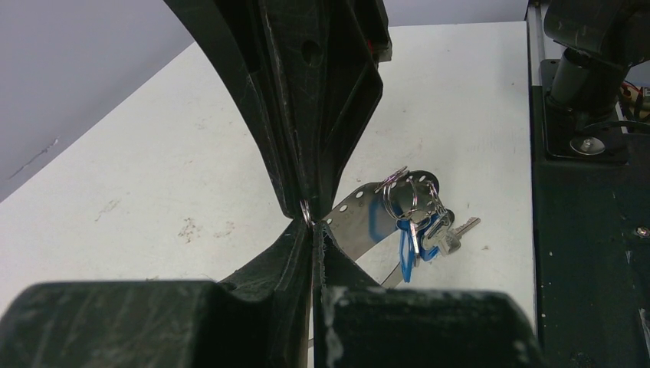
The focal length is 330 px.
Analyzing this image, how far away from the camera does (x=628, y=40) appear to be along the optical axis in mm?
292

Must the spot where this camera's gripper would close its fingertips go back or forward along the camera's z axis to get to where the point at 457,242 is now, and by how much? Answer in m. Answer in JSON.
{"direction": "forward", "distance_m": 0.151}

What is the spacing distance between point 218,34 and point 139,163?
0.439 meters

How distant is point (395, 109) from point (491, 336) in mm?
457

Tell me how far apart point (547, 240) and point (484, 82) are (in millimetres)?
263

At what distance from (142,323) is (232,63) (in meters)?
0.121

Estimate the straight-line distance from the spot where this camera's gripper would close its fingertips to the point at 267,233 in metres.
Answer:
0.218

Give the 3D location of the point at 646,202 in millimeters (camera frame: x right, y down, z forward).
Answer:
(291, 13, 295)

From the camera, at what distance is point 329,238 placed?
0.115 metres

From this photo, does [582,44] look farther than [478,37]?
No

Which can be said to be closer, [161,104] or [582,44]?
[582,44]

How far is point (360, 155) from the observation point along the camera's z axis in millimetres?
412

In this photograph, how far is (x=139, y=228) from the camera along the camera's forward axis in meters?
0.402

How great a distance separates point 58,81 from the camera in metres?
0.588

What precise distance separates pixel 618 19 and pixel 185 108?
0.579 m

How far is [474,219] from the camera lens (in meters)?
0.319

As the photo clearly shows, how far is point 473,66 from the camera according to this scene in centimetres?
49.5

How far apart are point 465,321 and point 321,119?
11.6cm

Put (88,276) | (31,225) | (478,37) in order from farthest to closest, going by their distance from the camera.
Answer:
1. (478,37)
2. (31,225)
3. (88,276)

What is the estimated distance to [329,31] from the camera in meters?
0.130

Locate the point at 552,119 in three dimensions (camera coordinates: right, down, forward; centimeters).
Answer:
(26.3, -7.8, 37.8)

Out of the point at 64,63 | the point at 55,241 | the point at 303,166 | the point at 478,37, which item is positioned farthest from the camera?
the point at 64,63

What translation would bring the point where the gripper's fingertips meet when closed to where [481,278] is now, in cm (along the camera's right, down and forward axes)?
(14.0, 6.0, 13.1)

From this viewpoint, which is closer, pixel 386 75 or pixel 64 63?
pixel 386 75

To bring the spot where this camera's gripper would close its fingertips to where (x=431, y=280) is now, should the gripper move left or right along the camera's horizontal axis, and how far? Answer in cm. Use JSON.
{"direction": "right", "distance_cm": 10.0}

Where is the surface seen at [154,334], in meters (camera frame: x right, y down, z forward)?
(-0.016, 0.014, 0.030)

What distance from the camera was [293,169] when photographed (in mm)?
153
